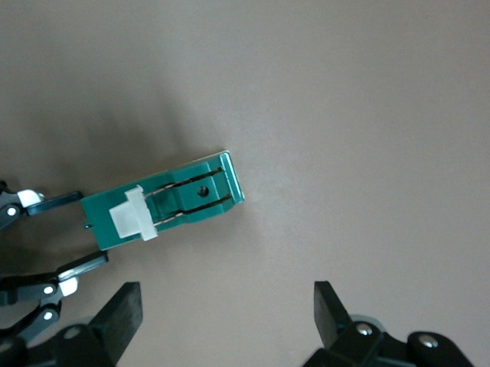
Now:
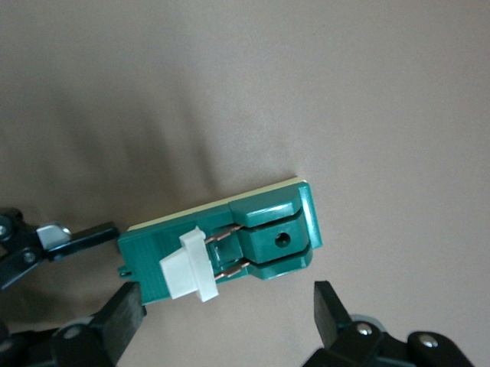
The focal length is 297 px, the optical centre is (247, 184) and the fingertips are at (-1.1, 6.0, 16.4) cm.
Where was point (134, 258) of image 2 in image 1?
[93, 212]
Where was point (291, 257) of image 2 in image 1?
[211, 205]
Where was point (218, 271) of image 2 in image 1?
[158, 219]
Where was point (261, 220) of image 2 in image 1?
[185, 177]
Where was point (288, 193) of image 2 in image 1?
[210, 158]
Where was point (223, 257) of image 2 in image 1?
[163, 209]
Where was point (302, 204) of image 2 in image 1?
[221, 166]
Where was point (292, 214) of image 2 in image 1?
[208, 171]
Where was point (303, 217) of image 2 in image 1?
[223, 176]
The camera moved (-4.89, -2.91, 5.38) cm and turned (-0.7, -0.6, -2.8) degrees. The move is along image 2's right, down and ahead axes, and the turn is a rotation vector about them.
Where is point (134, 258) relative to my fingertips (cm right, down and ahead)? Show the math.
Same point in image 1: (93, 212)
Lens distortion: small
Without the rotation = (93, 212) rotated by (0.7, 0.6, 2.8) degrees = (96, 201)
Parallax in y = 201 - 258 = -57 px
Pixels from centre = 201 - 184 = 17 px
Depth = (focal length * move down - pixels from centre * move ahead) / parallax = (297 * (-2.91) - 17 * 5.38) / (-57) = (-864.27 - 91.46) / (-57) = -955.73 / (-57) = 16.8 cm
Right of the camera = (x - centre x) * depth / focal length = (134 - 247) * 16.8 / 297 = -6.4 cm
Down from the camera = (y - centre y) * depth / focal length = (258 - 184) * 16.8 / 297 = 4.2 cm
From the fingertips = (right, down, depth) - fingertips = (-6.4, 4.2, 16.8) - (-1.1, 6.0, 16.4) = (-5.3, -1.8, 0.4) cm
Would the fingertips close on that exact spot? no
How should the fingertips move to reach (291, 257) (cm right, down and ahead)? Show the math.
Same point in image 1: (211, 205)
Lens distortion: small
Without the rotation = (211, 205) rotated by (0.7, 0.6, 2.8) degrees = (213, 200)
Parallax in x = 213 - 291 = -78 px
Pixels from centre = 213 - 247 = -34 px
Depth = (focal length * move right - pixels from centre * move ahead) / parallax = (297 * (-4.89) - (-34) * 5.38) / (-78) = (-1452.33 - (-182.92)) / (-78) = -1269.41 / (-78) = 16.3 cm
Right of the camera = (x - centre x) * depth / focal length = (291 - 247) * 16.3 / 297 = 2.4 cm
Down from the camera = (y - centre y) * depth / focal length = (257 - 184) * 16.3 / 297 = 4.0 cm
From the fingertips = (right, down, depth) - fingertips = (2.4, 4.0, 16.3) - (-1.1, 6.0, 16.4) = (3.5, -2.0, -0.1) cm
Would the fingertips close on that exact spot? no
